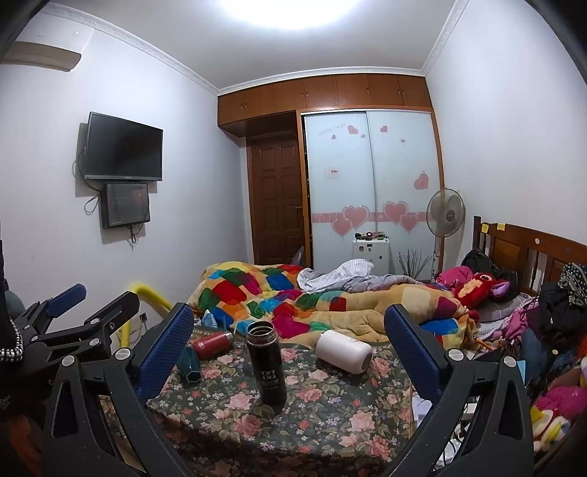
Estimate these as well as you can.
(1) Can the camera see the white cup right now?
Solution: Yes.
